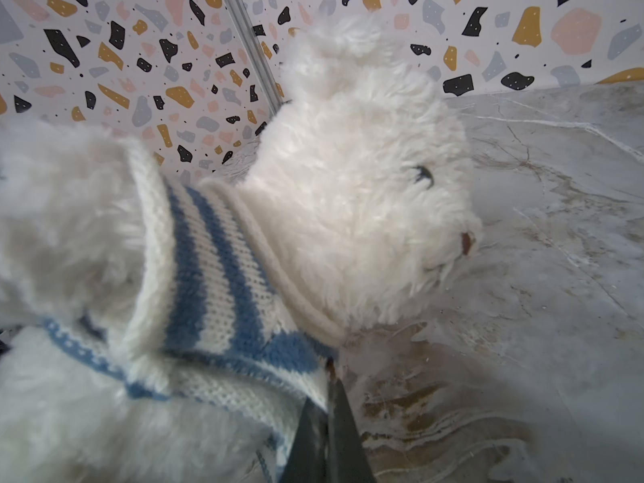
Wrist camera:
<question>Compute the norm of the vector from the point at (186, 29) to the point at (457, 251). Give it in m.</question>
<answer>approx 0.810 metres</answer>
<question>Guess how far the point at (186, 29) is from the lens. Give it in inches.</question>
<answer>25.5 inches or so.</answer>
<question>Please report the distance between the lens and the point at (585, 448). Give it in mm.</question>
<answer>Close to 162 millimetres.</answer>
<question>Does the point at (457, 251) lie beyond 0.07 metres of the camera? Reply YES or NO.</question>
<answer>YES.</answer>
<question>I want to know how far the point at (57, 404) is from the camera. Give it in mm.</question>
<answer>77 millimetres or so.</answer>
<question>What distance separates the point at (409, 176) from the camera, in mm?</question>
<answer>It's about 116 millimetres away.</answer>
